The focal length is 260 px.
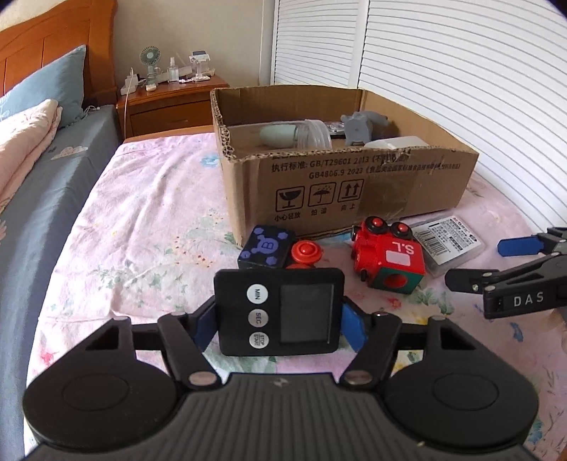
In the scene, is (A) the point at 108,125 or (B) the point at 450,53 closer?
(B) the point at 450,53

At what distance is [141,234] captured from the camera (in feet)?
0.69

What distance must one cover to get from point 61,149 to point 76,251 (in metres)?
0.68

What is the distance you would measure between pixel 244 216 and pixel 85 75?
123.6cm

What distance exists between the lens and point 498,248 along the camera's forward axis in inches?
8.29

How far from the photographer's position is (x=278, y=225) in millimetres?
191

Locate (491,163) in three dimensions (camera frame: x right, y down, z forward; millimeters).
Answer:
(434, -153, 396)

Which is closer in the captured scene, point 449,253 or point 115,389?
point 115,389

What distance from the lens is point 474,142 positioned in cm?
42.0

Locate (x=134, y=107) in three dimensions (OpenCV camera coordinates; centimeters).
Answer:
(-57.3, -51.2, 83.1)

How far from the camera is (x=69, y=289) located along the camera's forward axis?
160 millimetres

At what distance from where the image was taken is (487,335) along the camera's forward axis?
0.479 feet

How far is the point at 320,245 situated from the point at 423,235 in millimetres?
95

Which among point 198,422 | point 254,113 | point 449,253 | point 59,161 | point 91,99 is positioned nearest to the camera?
point 198,422

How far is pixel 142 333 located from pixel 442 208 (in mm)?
286

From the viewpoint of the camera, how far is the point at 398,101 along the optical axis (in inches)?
22.83

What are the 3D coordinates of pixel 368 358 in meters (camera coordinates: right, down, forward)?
(0.026, 0.035, 0.068)

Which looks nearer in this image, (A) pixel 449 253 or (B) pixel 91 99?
(A) pixel 449 253

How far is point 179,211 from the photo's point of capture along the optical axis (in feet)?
0.77

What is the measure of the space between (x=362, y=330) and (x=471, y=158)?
0.729 feet

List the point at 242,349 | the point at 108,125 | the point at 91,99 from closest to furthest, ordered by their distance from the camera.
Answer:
the point at 242,349, the point at 108,125, the point at 91,99

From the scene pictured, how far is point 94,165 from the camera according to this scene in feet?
1.93
